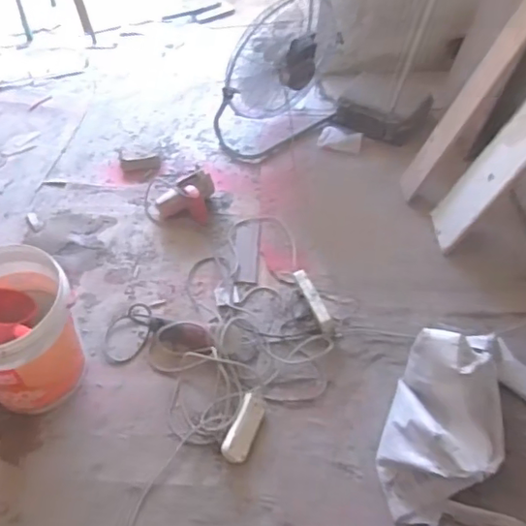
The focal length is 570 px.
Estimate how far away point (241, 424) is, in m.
1.37
